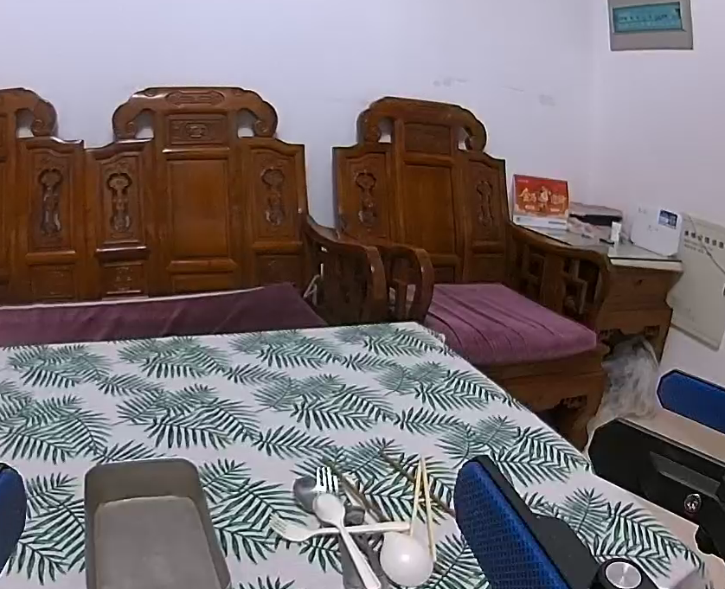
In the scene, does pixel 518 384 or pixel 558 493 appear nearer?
pixel 558 493

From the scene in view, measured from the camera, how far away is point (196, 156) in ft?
5.170

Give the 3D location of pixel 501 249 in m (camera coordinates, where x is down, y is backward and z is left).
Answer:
(-0.172, -2.006, -0.541)

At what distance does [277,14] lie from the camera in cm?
158.8

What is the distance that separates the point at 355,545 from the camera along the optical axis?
1.645 ft

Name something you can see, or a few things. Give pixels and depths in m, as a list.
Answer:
- white spoon (405, 560): 0.481 m
- armchair (465, 246): 1.949 m
- side cabinet (630, 264): 1.712 m
- carved wooden sofa (35, 229): 1.385 m
- empty grey metal tray (156, 549): 0.461 m

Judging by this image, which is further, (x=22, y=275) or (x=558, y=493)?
(x=22, y=275)

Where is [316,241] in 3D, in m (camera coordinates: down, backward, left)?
(-0.158, -1.587, 0.137)

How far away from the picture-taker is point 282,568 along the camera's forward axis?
472 mm

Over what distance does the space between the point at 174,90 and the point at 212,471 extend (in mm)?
1323

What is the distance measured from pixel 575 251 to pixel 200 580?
5.038 ft

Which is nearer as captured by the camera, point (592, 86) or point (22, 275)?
point (22, 275)

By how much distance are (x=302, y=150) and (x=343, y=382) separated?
1050 mm

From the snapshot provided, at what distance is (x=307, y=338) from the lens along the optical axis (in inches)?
40.93

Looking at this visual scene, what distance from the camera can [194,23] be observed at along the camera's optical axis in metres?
1.494

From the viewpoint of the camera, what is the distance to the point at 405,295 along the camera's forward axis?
1.355 metres

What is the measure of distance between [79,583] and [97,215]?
130.8 cm

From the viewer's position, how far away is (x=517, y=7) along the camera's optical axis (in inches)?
75.48
